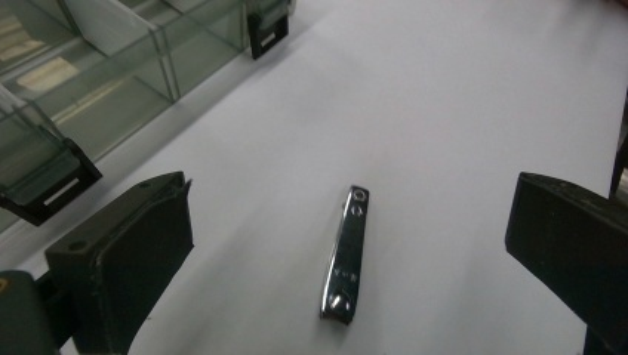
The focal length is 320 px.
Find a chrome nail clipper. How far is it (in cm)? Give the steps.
Position in the image: (344, 256)
Edges: (335, 320), (358, 187)
Size in the image = sqrt((358 - 335)^2 + (320 - 187)^2) = 135 px
True size: about 5.6 cm
Distance from the camera = focal length * true size / size in the image = 320 * 5.6 / 135 = 13.3 cm
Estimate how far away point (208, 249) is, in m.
0.124
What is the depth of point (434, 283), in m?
0.133
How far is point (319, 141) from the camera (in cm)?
15.6
